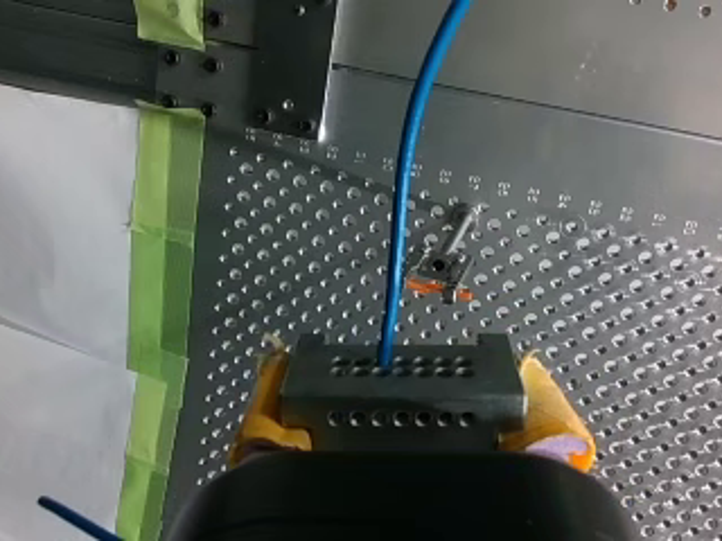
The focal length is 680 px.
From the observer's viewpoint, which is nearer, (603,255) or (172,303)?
(603,255)

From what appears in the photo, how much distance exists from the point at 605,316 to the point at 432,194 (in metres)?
0.14

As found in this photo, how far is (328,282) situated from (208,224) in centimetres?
9.9

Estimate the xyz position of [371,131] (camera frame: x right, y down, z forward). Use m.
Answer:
(0.007, -0.093, 0.461)

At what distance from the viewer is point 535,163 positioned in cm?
44.0

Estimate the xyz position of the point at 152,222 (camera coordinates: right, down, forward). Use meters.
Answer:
(-0.157, -0.036, 0.521)

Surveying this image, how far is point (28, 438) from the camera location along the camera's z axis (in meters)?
0.62

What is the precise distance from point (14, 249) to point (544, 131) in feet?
1.39

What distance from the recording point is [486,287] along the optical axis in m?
0.47

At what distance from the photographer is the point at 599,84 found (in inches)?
16.41

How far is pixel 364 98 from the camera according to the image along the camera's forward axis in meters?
0.46

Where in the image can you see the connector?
[402,375]

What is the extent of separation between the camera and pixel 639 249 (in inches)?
17.23

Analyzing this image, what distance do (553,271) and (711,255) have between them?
98mm

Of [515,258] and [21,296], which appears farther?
[21,296]

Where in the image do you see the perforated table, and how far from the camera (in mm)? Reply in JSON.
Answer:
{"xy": [700, 373], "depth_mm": 449}

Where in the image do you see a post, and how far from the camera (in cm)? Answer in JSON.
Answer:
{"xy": [447, 262], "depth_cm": 34.7}

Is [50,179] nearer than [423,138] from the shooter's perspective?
No

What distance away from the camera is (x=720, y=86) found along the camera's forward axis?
40.0 centimetres

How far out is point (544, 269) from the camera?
45.9 centimetres
